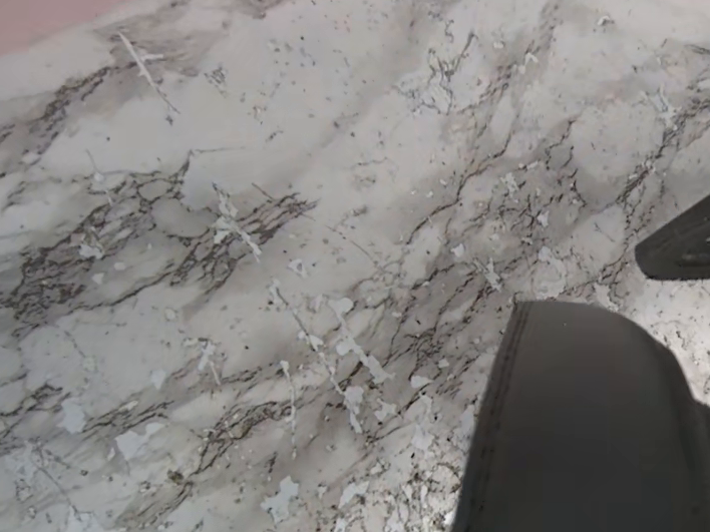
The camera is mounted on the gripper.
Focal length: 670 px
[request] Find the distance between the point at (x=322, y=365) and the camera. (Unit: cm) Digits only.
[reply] 31.4
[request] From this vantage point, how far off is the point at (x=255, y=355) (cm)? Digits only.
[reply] 31.4
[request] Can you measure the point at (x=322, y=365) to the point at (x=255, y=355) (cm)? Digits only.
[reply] 2.8
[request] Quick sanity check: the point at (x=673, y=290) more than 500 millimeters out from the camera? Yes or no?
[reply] No
